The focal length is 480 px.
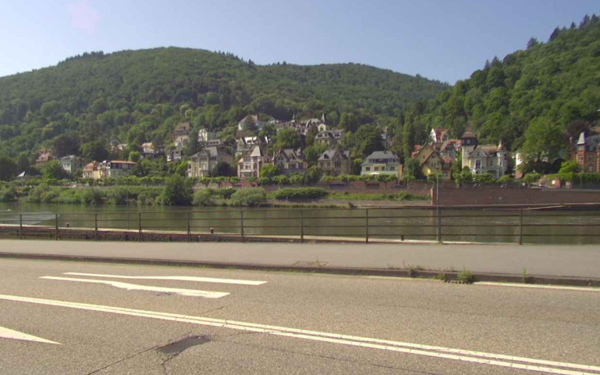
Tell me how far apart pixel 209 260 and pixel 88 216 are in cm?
726

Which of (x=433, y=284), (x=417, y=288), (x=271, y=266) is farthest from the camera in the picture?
(x=271, y=266)

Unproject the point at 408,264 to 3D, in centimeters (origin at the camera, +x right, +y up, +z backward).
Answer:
(233, -164, -1095)

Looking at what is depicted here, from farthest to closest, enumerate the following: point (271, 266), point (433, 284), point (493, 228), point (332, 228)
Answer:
point (332, 228) → point (493, 228) → point (271, 266) → point (433, 284)

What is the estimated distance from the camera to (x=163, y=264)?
12427 millimetres

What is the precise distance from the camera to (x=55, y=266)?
12.9 m

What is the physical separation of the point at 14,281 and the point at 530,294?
10.1 metres

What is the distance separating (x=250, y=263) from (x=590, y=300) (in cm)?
681

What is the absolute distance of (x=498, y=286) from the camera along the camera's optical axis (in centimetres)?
943

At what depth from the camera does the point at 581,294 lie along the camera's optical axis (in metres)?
8.66

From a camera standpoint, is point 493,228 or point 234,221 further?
point 234,221

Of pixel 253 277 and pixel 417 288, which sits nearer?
pixel 417 288

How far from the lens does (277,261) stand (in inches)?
484

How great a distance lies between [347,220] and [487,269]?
5056 mm

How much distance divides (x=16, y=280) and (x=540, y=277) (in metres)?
10.9

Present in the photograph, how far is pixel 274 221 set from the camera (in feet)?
50.7

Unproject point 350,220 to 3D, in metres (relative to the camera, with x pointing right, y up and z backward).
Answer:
(1.45, -0.97, -14.80)

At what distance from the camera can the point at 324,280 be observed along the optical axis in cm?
1036

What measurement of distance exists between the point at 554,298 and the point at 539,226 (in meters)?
5.85

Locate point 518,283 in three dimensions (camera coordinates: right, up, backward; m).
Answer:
(4.01, -1.75, -9.65)

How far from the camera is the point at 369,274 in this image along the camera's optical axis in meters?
10.5

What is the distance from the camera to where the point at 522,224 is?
1381 cm

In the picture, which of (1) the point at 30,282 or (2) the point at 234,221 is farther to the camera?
(2) the point at 234,221
